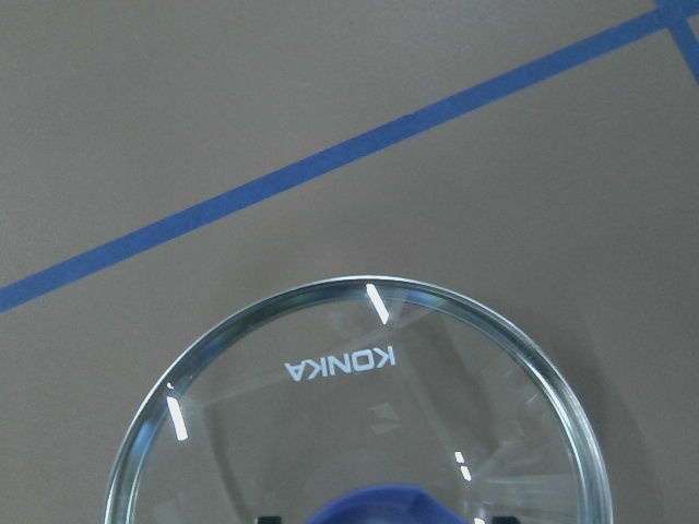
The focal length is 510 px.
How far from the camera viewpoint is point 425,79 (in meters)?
0.24

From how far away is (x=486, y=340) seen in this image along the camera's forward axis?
0.21 m

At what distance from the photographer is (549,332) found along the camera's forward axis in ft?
0.74

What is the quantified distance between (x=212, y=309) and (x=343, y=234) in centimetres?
6.8

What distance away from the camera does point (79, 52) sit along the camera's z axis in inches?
9.36

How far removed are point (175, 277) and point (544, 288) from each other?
0.546ft

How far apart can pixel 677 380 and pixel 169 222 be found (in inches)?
9.39

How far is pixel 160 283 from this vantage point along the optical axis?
0.23m

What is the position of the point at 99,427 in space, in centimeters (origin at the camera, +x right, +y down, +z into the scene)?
(-11.0, 7.2, 22.3)

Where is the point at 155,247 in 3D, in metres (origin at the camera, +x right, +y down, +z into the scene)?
(-0.088, -0.008, 0.230)

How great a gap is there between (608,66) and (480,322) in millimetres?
140

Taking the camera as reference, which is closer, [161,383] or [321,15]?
[161,383]

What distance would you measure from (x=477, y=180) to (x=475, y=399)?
0.318ft

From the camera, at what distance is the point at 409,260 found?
0.753ft

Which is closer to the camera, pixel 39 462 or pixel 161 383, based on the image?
pixel 161 383

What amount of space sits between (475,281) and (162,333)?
0.467 feet

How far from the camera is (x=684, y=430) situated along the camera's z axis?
0.22 metres

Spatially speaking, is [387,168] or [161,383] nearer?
[161,383]

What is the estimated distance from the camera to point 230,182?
0.23 m

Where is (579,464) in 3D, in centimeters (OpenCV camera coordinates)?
(8.9, 7.8, 19.6)

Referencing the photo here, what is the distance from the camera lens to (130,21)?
23.9 centimetres
